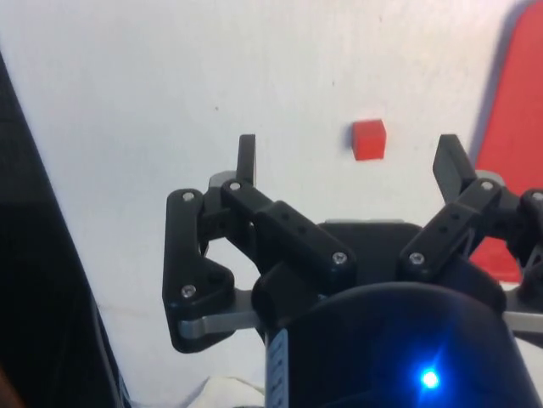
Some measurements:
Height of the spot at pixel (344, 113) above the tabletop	0.0 cm
